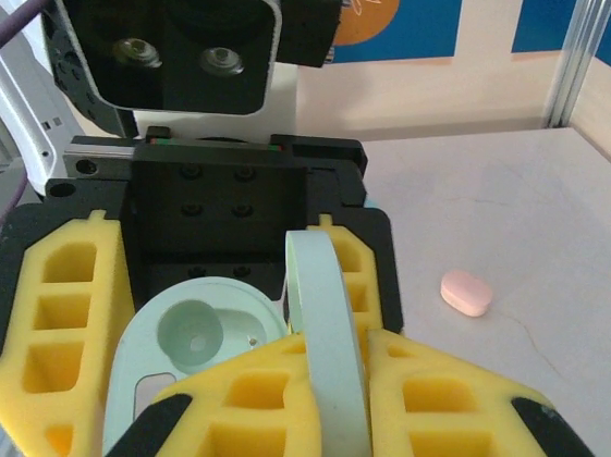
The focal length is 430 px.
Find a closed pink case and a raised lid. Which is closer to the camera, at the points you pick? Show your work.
Closed pink case: pixel (466, 292), depth ≈ 48.0 cm
Raised lid: pixel (319, 305), depth ≈ 7.1 cm
Depths: 7.1 < 48.0
Answer: raised lid
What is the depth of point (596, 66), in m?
0.756
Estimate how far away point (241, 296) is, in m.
0.102
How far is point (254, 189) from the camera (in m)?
0.137
